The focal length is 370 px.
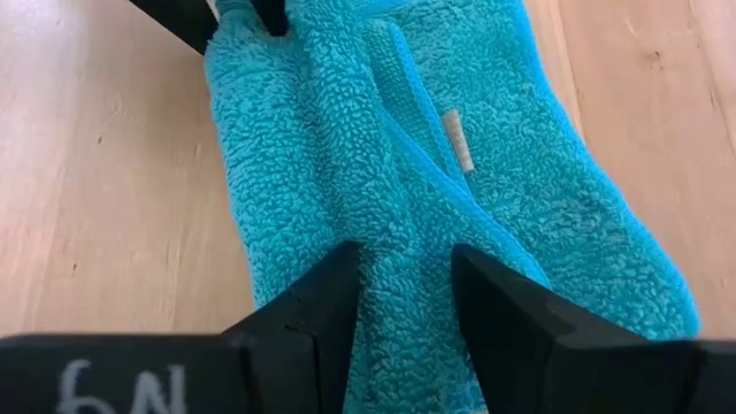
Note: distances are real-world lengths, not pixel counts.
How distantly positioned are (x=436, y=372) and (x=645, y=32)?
14.6cm

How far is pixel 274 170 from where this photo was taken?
0.111 m

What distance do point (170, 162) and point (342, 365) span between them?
0.098 meters

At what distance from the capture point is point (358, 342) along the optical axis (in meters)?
0.100

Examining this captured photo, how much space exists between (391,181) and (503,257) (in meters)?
0.039

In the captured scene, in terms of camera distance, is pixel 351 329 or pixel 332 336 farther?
pixel 351 329

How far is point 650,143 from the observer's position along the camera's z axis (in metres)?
0.129

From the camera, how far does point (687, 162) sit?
126 millimetres

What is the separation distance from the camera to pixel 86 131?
0.141 metres

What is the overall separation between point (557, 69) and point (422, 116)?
0.058 m

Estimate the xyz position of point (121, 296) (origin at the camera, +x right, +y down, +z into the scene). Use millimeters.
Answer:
(-83, 29, 124)

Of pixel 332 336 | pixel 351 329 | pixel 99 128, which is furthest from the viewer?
pixel 99 128

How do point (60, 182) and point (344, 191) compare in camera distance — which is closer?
point (344, 191)

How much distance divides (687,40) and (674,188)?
6.0 centimetres

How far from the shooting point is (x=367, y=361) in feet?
0.324

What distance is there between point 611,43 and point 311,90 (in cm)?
11.5

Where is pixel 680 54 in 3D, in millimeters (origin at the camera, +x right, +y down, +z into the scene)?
(116, -57, 137)

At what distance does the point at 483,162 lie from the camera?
0.122 m

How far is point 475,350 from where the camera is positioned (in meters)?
0.093

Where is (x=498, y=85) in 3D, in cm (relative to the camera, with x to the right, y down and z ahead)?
(4.5, -4.3, 12.9)

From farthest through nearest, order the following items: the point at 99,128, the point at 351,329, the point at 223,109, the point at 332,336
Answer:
the point at 99,128 → the point at 223,109 → the point at 351,329 → the point at 332,336

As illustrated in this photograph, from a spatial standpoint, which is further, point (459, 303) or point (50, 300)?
point (50, 300)

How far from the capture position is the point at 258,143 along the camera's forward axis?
0.114 metres
